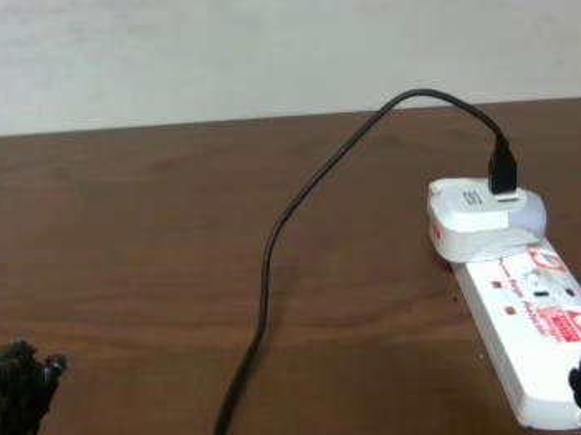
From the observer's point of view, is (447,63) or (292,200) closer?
(292,200)

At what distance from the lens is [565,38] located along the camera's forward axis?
22.57 inches

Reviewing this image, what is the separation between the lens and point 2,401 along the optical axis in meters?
0.085

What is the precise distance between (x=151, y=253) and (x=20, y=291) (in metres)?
0.096

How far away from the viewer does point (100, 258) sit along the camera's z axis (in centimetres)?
42.0

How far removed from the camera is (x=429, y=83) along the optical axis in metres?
0.603

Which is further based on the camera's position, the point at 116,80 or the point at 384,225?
the point at 116,80

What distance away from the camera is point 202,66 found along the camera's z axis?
59.3 cm

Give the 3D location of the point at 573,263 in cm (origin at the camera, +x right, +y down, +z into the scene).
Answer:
(19.9, 3.2, 37.6)

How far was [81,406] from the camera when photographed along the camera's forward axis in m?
0.307

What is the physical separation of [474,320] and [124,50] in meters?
0.458

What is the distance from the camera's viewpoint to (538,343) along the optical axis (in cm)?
28.7

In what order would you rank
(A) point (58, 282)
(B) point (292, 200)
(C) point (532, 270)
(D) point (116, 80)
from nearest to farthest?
(C) point (532, 270)
(A) point (58, 282)
(B) point (292, 200)
(D) point (116, 80)

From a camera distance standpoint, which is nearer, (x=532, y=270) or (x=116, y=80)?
(x=532, y=270)

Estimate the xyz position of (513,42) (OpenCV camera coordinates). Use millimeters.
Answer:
(246, -193, 576)

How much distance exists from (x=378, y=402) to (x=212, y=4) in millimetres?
437

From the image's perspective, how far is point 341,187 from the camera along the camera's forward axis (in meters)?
0.480

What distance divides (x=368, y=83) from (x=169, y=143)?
0.764 feet

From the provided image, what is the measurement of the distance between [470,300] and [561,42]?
38.8 centimetres

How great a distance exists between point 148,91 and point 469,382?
1.534ft

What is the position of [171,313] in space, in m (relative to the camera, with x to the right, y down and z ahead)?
(-0.080, 0.064, 0.364)

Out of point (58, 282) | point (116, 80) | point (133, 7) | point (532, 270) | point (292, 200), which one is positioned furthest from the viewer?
point (116, 80)

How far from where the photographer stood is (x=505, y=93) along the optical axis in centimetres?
61.0
